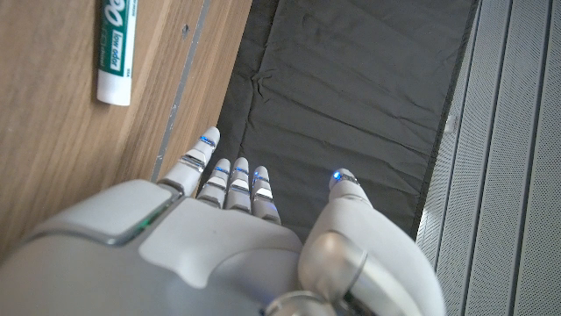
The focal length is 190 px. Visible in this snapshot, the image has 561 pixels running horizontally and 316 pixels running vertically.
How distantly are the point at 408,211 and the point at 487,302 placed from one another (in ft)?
2.846

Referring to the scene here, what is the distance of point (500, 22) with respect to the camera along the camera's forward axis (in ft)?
4.506

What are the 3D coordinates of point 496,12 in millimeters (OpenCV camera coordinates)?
(1593, -1004, 1410)

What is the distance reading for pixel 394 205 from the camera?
77.9 cm

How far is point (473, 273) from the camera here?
1.171 m

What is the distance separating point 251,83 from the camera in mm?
628

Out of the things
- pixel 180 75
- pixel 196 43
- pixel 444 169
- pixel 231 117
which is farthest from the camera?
pixel 444 169

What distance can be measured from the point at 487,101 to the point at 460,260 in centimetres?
101.0

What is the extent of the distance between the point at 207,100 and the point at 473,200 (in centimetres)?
172.0

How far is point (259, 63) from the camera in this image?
64.0 centimetres

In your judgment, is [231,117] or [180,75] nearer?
[180,75]

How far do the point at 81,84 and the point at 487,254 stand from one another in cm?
177.5

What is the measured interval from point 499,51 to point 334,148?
1.610 metres

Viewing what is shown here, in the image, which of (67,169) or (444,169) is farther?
(444,169)

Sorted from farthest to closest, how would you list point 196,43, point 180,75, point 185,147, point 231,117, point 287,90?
point 287,90 > point 231,117 > point 185,147 > point 196,43 > point 180,75

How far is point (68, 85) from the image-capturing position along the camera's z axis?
113 millimetres

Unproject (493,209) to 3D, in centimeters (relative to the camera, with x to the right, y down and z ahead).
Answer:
(130.2, 25.9, 116.9)

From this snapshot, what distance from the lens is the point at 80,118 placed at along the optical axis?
0.126 m

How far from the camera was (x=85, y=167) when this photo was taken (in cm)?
14.0

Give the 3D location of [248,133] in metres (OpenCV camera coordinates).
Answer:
(-0.091, -0.086, 0.626)

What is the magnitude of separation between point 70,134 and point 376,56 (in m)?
0.891

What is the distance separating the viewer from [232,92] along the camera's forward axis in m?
0.609

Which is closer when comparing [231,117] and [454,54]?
[231,117]
